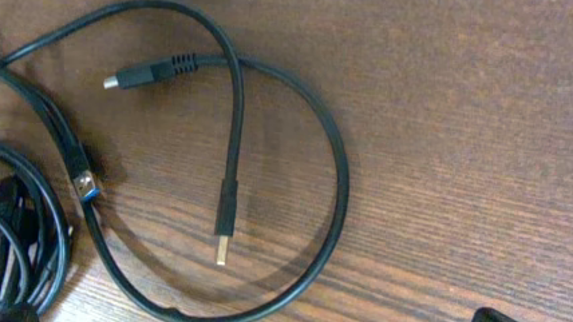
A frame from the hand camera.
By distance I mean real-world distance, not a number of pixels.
Tell me the distance between pixel (376,147) and pixel (470,267).

6.6 cm

From the camera, how far is pixel (376,147)?

20.9 cm

What's the distance from my viewpoint to pixel (271,103)?

22.7 cm

What's the depth of pixel (470,267) in this frame?

18.9 cm

Which one is deeper in the image, pixel (540,99) or pixel (222,22)?

pixel (222,22)

Taking 10 cm as the threshold, is pixel (224,274) beyond it from the camera?

yes

